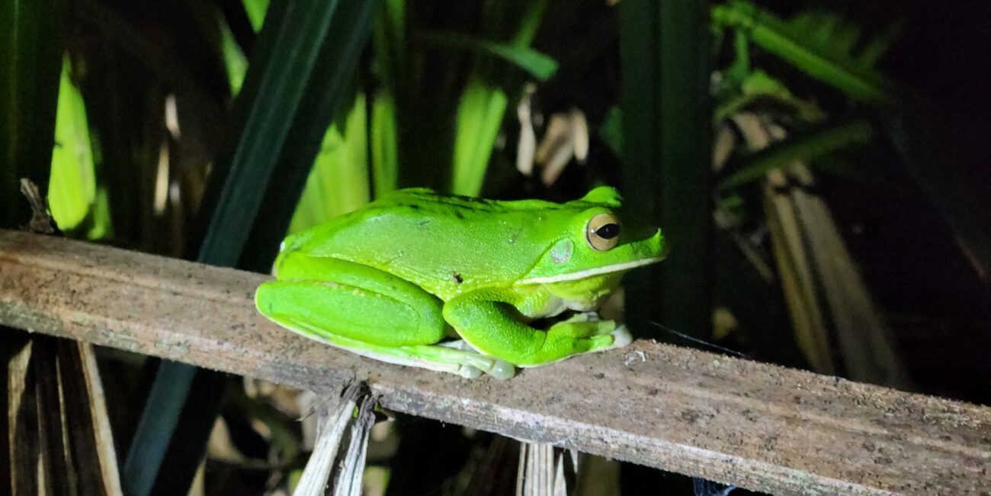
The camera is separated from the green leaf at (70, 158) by 24.8 cm.
